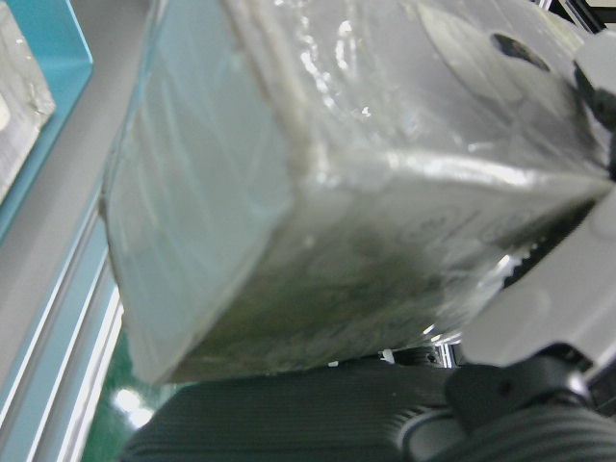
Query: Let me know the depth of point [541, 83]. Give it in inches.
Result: Roughly 4 in.
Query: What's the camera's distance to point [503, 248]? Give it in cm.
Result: Roughly 10 cm.
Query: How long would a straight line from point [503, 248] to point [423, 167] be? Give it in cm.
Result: Roughly 4 cm.
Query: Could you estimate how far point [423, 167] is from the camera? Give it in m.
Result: Roughly 0.07 m.
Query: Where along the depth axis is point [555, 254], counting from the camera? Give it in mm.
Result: Roughly 87 mm.
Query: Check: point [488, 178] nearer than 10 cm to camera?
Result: Yes.
